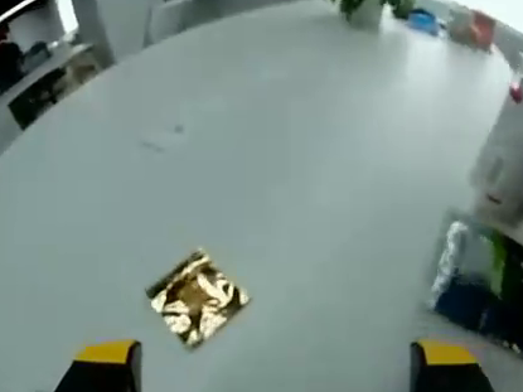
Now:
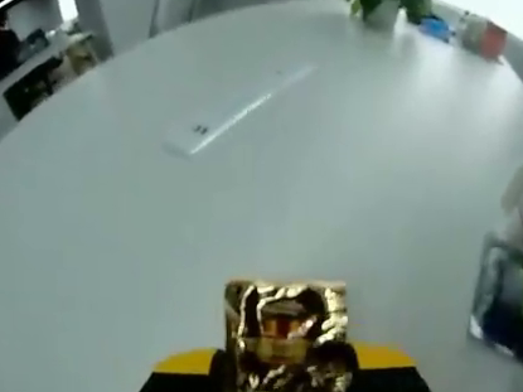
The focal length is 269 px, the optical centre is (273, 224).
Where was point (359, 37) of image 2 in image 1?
[345, 36]
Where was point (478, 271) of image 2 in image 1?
[435, 245]
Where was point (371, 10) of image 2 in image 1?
[354, 9]
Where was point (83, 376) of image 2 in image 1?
[67, 339]
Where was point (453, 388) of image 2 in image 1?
[404, 363]
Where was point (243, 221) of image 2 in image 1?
[205, 204]
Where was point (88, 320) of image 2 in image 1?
[75, 292]
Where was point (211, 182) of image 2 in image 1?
[182, 173]
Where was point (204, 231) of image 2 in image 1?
[172, 214]
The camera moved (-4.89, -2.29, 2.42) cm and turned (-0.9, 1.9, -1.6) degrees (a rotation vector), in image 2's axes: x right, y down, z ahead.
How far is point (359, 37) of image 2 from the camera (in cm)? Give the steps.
Match in image 1: (345, 36)
Lens distortion: too large to triangulate
Depth: about 58.3 cm
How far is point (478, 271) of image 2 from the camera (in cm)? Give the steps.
Match in image 1: (435, 245)
Lens distortion: too large to triangulate
Depth: about 19.4 cm
